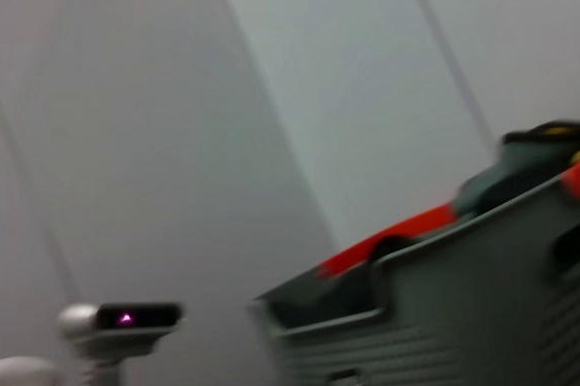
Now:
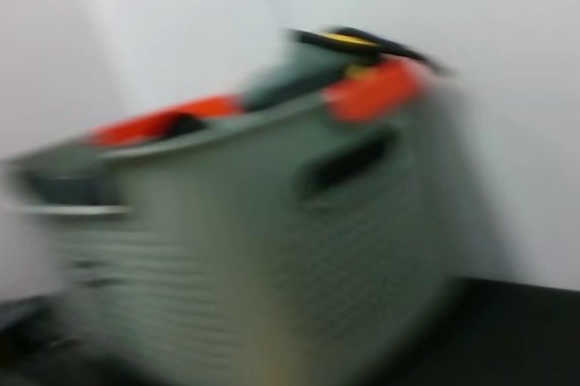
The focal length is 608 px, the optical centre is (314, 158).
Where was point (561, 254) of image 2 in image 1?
out of view
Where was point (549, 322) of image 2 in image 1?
out of view
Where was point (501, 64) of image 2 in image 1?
out of view
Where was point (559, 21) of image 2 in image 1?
out of view
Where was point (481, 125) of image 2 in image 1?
out of view
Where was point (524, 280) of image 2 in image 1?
out of view
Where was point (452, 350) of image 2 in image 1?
out of view
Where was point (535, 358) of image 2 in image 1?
out of view
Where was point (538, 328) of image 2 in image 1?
out of view
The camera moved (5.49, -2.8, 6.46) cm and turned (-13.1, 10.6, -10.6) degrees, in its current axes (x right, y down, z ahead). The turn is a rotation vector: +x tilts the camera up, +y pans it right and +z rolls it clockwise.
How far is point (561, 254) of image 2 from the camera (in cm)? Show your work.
Match in image 1: out of view, so can't triangulate
Estimated depth ≈ 50.3 cm
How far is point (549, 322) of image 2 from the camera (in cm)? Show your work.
Match in image 1: out of view, so can't triangulate
Estimated depth ≈ 47.7 cm
